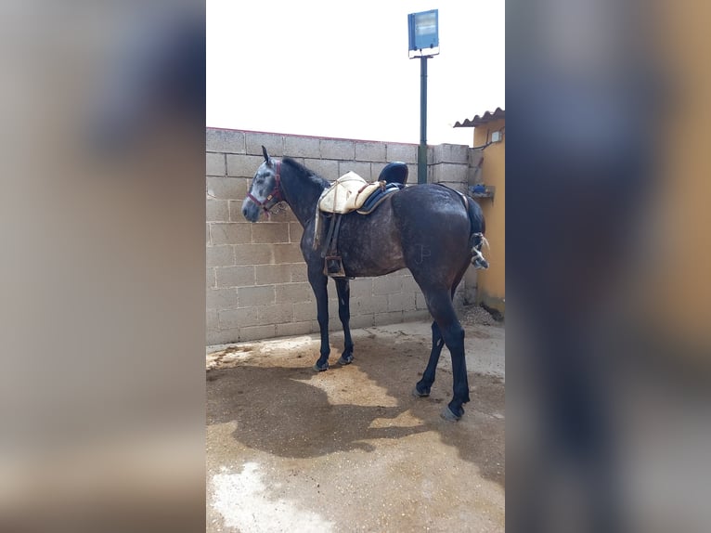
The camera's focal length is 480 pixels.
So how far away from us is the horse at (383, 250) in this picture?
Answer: 3.45m
